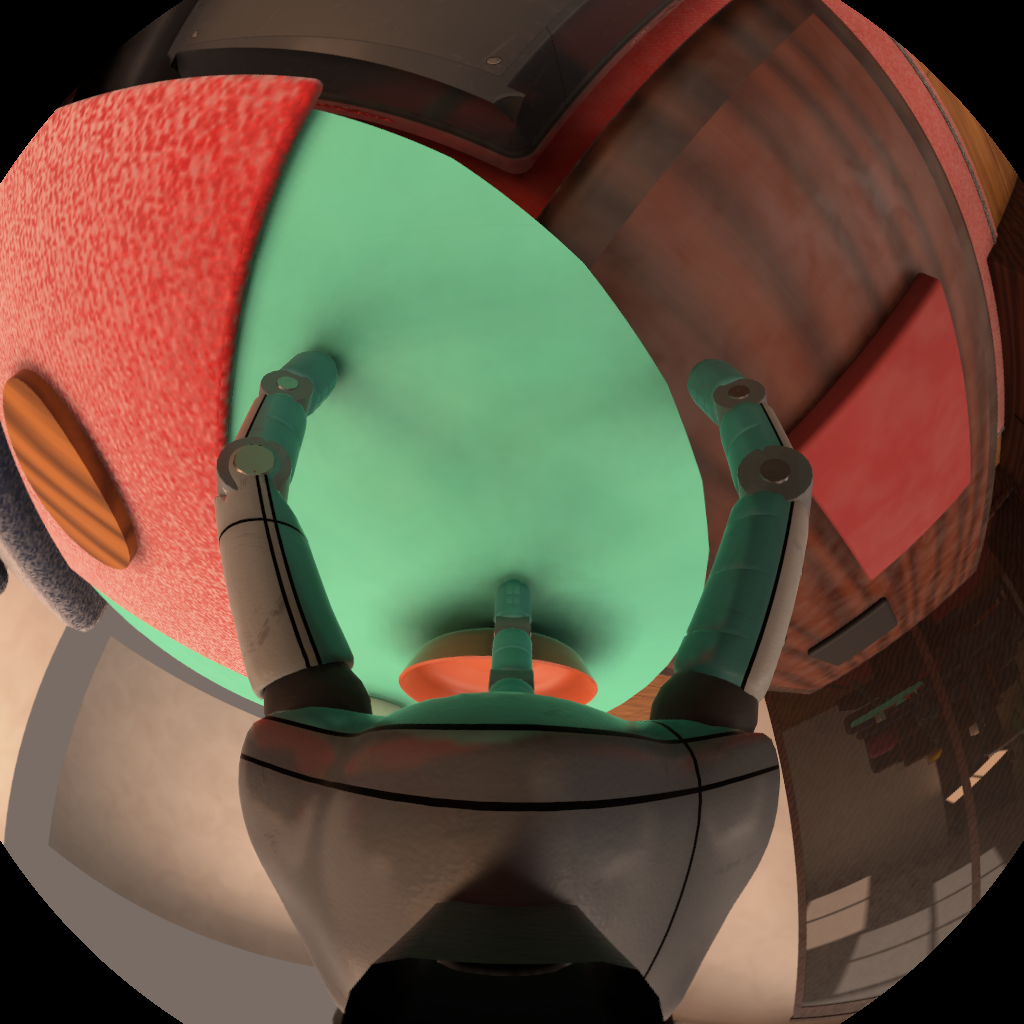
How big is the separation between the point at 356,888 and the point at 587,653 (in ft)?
0.821

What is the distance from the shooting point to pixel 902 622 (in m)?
0.425

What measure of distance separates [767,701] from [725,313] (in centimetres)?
199.2

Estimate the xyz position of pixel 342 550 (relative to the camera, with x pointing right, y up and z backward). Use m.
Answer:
(-0.088, -0.020, -0.177)

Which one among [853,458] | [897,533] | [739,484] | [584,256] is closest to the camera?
[739,484]

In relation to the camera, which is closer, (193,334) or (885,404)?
(193,334)

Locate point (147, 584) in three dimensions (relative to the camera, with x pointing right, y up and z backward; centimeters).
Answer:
(-34.3, -6.8, -21.8)

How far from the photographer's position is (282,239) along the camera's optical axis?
0.255 ft

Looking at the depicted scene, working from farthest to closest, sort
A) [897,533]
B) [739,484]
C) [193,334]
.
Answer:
[897,533] > [193,334] > [739,484]

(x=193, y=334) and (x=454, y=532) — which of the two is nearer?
(x=193, y=334)

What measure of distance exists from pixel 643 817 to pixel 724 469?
0.230m

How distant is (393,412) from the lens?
4.88 inches

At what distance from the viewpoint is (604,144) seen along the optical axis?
0.097 m

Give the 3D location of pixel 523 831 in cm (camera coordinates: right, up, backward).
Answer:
(0.1, -2.3, -1.9)

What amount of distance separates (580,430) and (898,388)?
224 mm

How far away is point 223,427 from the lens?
11.8 cm

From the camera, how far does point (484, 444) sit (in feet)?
0.436

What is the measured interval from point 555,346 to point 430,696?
24.6 centimetres

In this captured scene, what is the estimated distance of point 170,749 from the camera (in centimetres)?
209.5

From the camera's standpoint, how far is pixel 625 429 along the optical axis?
0.127 meters

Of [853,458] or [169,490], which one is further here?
[853,458]

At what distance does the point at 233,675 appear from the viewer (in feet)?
1.264

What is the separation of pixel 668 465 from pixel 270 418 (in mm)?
136
